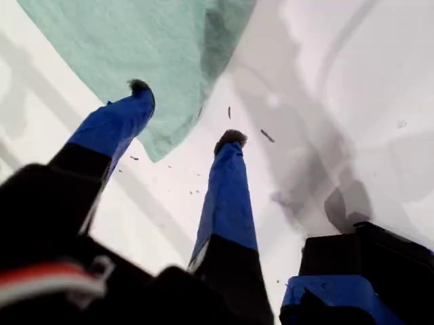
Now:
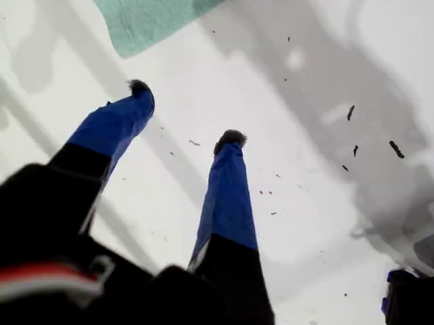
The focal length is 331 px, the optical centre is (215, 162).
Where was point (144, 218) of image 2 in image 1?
[104, 237]
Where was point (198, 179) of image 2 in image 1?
[139, 187]
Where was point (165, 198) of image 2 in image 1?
[118, 212]
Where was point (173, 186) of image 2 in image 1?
[121, 199]
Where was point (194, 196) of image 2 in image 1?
[140, 205]
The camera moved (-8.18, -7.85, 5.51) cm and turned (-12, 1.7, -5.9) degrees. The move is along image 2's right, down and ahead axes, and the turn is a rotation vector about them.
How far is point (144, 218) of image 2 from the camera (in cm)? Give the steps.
In image 1: (104, 237)
Lens distortion: small
Without the rotation = (104, 237) rotated by (12, -1.7, 5.9) degrees = (92, 155)
Shift in y = 155 - 218 = -63 px
Pixels from centre = 155 - 162 = -7 px
Depth = (focal length * move down - pixels from centre * move ahead) / shift = (331 * (-7.85) - (-7) * 5.51) / (-63) = (-2598.35 - (-38.57)) / (-63) = -2559.78 / (-63) = 40.6 cm
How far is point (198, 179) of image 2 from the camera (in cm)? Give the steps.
In image 1: (139, 187)
Lens distortion: small
Without the rotation = (139, 187) rotated by (12, -1.7, 5.9) degrees = (129, 109)
Shift in y = 109 - 179 = -70 px
Pixels from centre = 109 - 162 = -53 px
Depth = (focal length * move down - pixels from centre * move ahead) / shift = (331 * (-7.85) - (-53) * 5.51) / (-70) = (-2598.35 - (-292.03)) / (-70) = -2306.32 / (-70) = 32.9 cm
